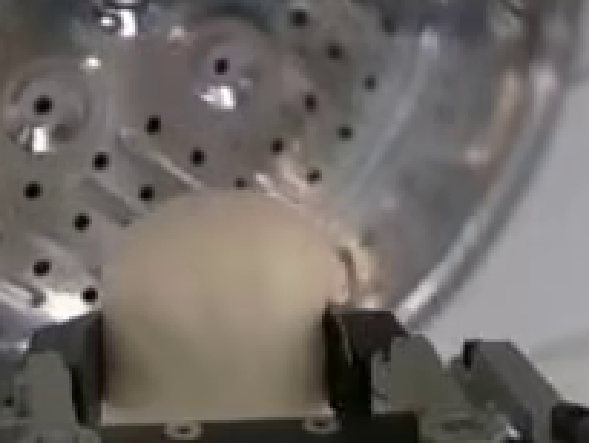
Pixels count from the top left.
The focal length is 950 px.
| true distance the surface at <412, 240> to the surface at <33, 61> | 16.1 cm |
| estimated depth of the surface at <449, 56> | 39.9 cm |
| the surface at <518, 326> compared to the surface at <33, 61>, nearer | The surface at <33, 61> |
| depth separation the surface at <337, 110> to the surface at <550, 188> | 30.5 cm |
| the surface at <412, 240> depth estimate | 37.9 cm |
| the surface at <420, 243> distance to camera | 37.5 cm |
